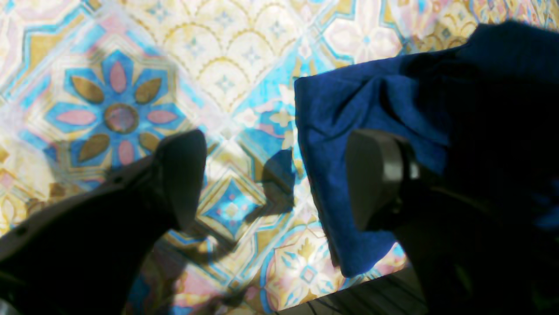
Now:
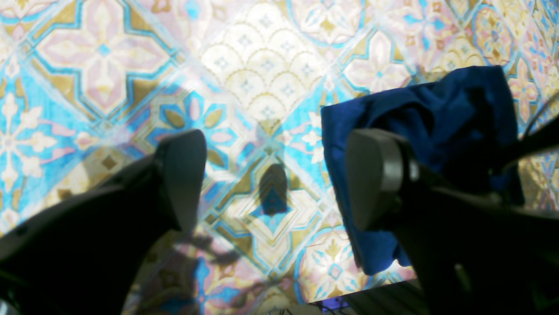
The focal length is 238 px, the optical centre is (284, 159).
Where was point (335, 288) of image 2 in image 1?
[308, 292]
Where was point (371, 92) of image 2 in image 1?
[356, 61]
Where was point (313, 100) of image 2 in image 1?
[285, 69]
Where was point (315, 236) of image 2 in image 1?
[286, 236]
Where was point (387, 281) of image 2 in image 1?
[365, 278]
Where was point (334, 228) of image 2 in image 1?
[308, 225]
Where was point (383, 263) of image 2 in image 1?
[365, 264]
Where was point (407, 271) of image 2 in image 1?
[387, 266]
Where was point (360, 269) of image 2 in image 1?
[338, 269]
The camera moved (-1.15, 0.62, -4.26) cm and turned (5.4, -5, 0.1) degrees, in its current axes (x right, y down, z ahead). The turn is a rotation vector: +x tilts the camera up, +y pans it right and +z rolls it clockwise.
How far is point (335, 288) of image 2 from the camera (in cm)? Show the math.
In image 1: (308, 292)
Lens distortion: small
With the camera's turn undone = (308, 292) rotated by (-5.4, 5, -0.1) degrees = (332, 325)
Parallax in y = 325 − 288 = 37 px
Pixels from centre = 325 − 159 = 166 px
Depth = (focal length × move down − pixels from centre × move ahead) / parallax = (238 × 0.62 − 166 × (-4.26)) / 37 = (147.56 − (-707.16)) / 37 = 854.72 / 37 = 23.1 cm
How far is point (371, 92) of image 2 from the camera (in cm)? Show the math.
In image 1: (356, 61)
Lens distortion: small
With the camera's turn undone = (356, 61) rotated by (-5.4, 5, -0.1) degrees = (376, 84)
Parallax in y = 84 − 92 = -8 px, too small to triangulate
Depth ≈ 24.7 cm
